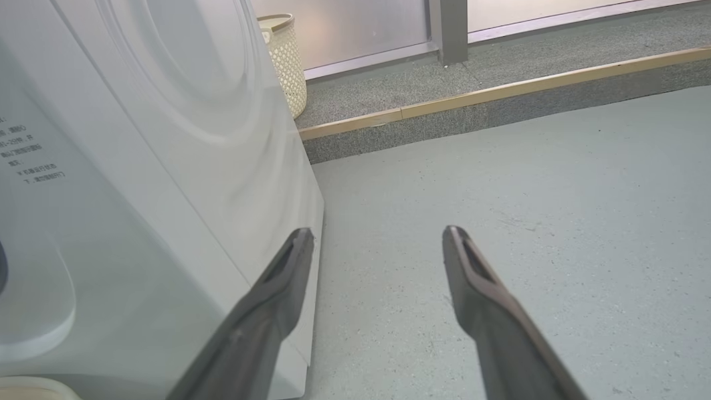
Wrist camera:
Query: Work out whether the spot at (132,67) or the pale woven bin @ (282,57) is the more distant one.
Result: pale woven bin @ (282,57)
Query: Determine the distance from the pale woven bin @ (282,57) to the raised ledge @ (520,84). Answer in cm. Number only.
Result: 65.1
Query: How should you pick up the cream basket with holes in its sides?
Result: Grip its rim gently
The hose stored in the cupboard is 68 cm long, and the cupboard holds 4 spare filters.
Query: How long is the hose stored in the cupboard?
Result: The hose in the cupboard is 68 cm long.
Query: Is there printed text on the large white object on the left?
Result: Yes, there is
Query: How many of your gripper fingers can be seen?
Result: Two
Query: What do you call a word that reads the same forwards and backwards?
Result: A palindrome
